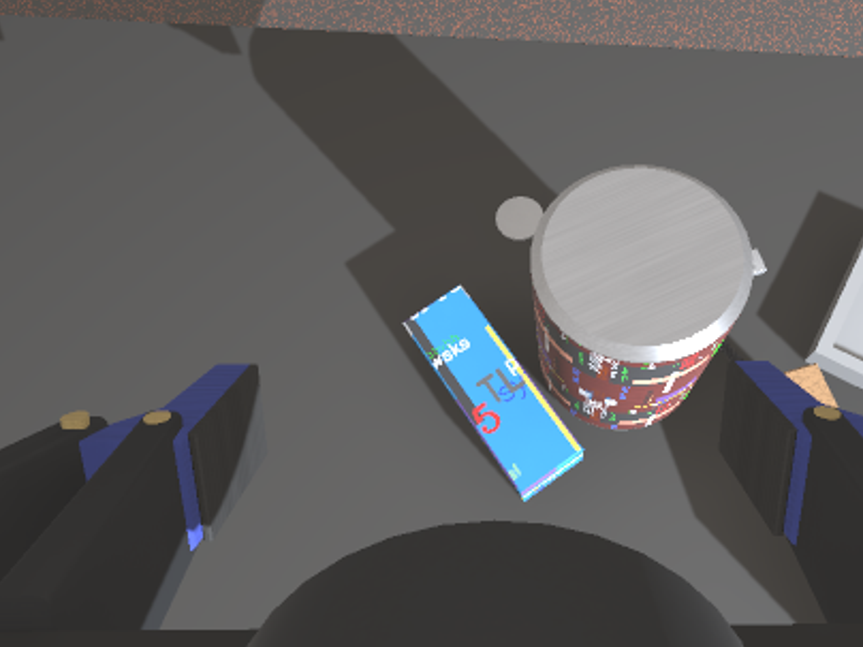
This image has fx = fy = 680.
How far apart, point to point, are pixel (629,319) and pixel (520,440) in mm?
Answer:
96
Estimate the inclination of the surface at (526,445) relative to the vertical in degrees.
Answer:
90
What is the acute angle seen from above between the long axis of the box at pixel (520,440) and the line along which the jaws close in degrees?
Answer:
56
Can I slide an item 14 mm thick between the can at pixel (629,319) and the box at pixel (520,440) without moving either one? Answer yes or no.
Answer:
No.
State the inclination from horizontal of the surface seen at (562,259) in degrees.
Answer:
0
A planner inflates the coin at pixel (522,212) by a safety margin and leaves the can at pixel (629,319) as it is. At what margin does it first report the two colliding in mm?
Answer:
40
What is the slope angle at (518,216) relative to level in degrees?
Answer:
0
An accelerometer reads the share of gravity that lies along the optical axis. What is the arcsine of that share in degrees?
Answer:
67
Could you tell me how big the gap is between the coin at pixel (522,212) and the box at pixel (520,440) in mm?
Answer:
42
